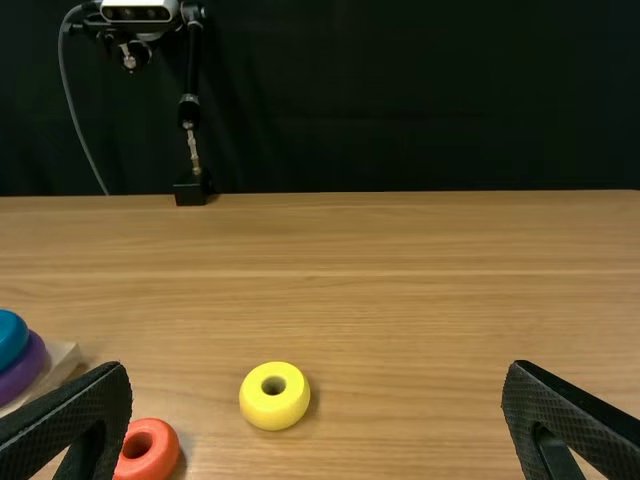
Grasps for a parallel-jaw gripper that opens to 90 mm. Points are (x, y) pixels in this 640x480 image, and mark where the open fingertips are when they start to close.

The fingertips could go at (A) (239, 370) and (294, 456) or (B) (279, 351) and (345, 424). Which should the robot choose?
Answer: A

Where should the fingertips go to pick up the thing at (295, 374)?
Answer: [[226, 412], [325, 394]]

